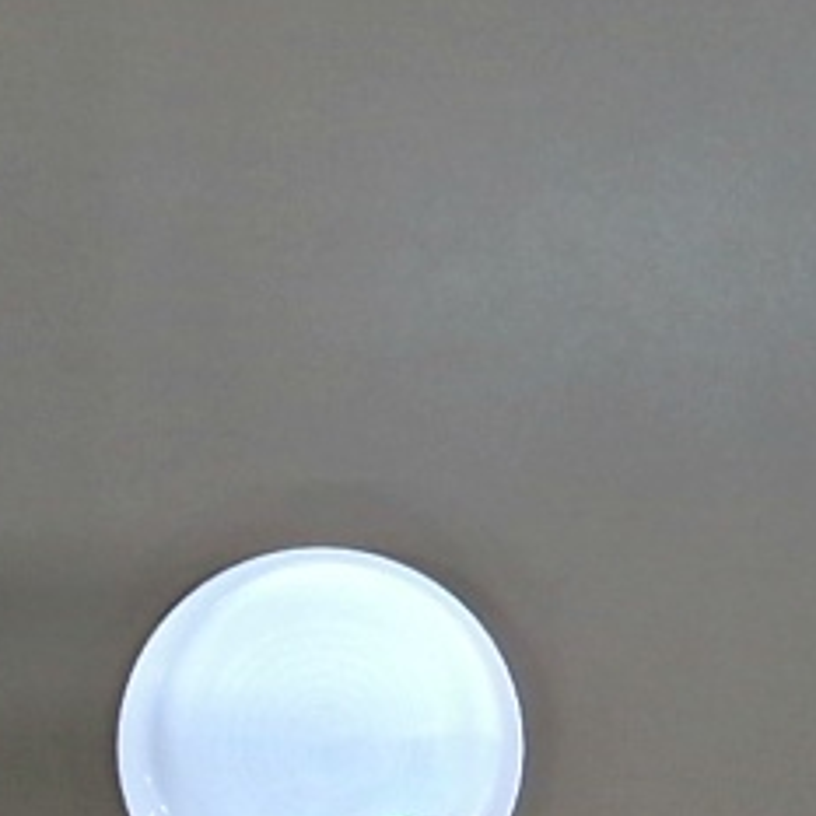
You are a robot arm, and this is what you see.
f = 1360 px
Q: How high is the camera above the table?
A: 24.7 in.
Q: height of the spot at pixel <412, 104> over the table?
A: 0.0 in.
